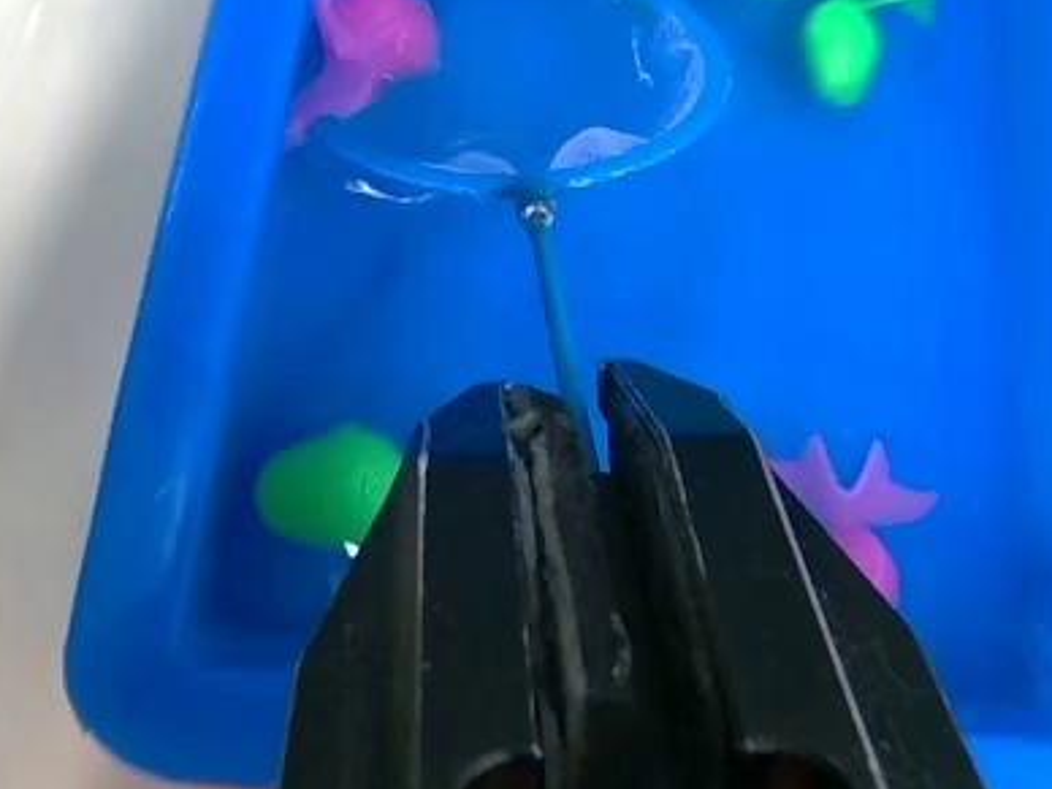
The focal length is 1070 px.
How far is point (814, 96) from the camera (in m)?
0.216
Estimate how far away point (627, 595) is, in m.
0.069
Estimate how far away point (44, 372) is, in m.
0.174
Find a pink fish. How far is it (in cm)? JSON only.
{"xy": [378, 28], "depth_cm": 19.3}
